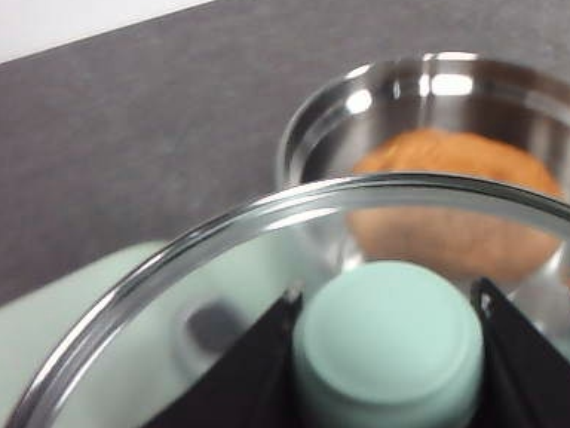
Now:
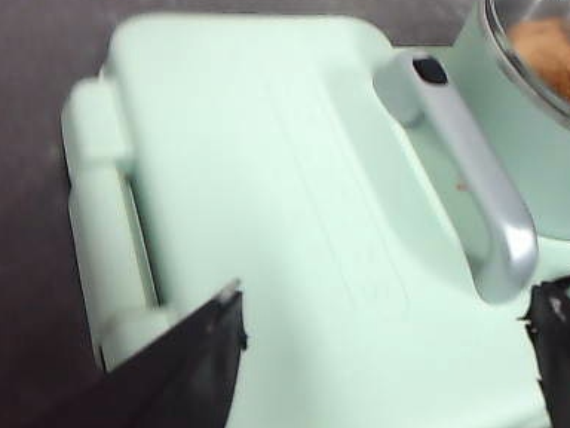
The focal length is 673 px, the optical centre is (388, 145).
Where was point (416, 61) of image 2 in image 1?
[194, 318]
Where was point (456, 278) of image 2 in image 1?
out of view
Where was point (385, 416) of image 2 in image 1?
out of view
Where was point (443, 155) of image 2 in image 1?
out of view
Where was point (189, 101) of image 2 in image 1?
out of view
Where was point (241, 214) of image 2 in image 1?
out of view
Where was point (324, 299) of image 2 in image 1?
out of view
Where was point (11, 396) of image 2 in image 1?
out of view
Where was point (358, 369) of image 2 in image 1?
out of view
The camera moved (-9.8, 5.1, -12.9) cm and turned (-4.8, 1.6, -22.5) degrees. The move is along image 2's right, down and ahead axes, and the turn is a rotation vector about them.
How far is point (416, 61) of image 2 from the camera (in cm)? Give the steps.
Same point in image 1: (194, 318)
Lens distortion: small
Corrected for the turn = (194, 318) rotated by (4.8, -1.6, 22.5) degrees = (136, 172)
Disparity in x = 136 - 416 = -280 px
Pixels from centre = 136 - 388 = -252 px
Depth = (focal length × move right - pixels from centre × move ahead) / disparity = (673 × (-9.8) - (-252) × (-12.9)) / (-280) = (-6595.4 - 3250.8) / (-280) = -9846.2 / (-280) = 35.2 cm
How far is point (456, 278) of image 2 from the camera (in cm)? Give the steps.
Same point in image 1: out of view, so can't triangulate
Estimated depth ≈ 32.2 cm
